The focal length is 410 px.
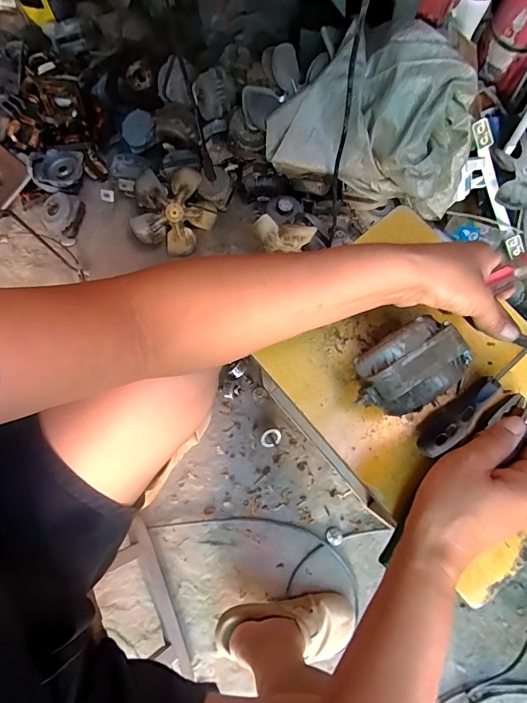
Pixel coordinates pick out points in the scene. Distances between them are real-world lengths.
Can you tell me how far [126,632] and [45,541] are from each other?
1.701 ft

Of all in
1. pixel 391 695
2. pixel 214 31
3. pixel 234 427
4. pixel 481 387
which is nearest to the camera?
pixel 391 695

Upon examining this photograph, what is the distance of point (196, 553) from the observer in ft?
2.487

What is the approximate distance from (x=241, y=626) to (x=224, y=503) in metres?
0.201

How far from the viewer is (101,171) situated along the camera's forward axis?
92.5 cm

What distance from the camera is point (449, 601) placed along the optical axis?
0.252 meters

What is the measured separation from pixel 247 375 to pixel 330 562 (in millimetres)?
390

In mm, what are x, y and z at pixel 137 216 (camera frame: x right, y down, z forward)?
(-273, -292, 881)

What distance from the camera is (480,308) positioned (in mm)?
322

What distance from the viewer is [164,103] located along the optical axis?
0.848m

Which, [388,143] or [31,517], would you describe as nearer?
[31,517]

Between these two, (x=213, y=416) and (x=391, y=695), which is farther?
(x=213, y=416)

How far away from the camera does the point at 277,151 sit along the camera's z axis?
704 mm

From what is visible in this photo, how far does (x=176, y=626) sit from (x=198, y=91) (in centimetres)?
99.5

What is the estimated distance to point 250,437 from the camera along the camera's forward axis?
81.4 centimetres

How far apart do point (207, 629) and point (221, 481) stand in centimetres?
25.4

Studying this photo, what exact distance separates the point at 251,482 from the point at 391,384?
53.0 centimetres

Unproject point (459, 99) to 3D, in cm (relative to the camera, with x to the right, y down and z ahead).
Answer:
(33.2, -42.6, 68.8)

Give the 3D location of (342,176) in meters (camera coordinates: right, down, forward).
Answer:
(0.147, -0.328, 0.760)

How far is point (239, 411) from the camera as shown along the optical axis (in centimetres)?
83.0

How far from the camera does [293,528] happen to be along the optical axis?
0.777 meters

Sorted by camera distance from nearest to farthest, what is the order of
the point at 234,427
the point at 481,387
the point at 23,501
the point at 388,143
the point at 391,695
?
1. the point at 391,695
2. the point at 23,501
3. the point at 481,387
4. the point at 388,143
5. the point at 234,427

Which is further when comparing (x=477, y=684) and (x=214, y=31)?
(x=214, y=31)
